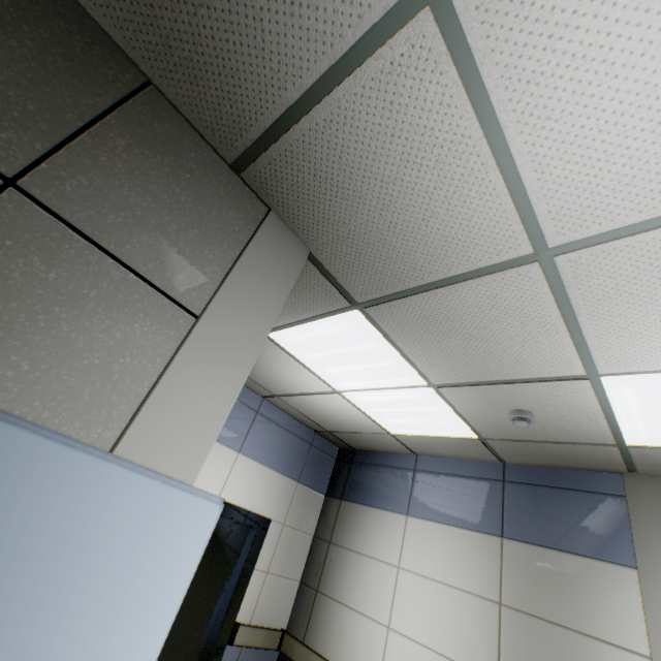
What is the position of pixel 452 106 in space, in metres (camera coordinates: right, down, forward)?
(0.39, -0.72, 1.06)

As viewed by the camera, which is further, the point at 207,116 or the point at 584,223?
the point at 207,116

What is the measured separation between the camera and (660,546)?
94.7 inches

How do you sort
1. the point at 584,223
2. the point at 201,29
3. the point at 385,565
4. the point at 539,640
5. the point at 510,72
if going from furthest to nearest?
1. the point at 385,565
2. the point at 539,640
3. the point at 584,223
4. the point at 201,29
5. the point at 510,72

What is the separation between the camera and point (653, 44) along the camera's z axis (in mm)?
828

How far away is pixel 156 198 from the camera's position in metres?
1.25

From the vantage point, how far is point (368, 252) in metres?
1.67

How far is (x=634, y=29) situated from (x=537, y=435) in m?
2.64

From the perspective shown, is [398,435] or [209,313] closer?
[209,313]

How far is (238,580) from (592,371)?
382 centimetres

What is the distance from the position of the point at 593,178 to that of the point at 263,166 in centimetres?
124

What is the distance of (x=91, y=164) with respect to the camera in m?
1.11

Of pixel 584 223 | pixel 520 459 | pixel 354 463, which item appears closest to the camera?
pixel 584 223

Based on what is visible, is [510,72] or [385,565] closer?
[510,72]

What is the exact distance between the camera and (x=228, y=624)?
3.36 metres

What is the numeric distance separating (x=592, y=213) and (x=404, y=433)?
113 inches

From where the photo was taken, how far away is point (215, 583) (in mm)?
3467

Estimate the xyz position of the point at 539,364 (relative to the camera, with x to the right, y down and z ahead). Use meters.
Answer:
(1.24, 0.20, 1.96)

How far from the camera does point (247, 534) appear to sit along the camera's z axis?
381 centimetres

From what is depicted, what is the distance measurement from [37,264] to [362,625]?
4152 mm

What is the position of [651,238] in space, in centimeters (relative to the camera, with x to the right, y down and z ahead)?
(116, -34, 120)

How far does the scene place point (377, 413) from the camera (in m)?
3.38

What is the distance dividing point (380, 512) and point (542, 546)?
168cm
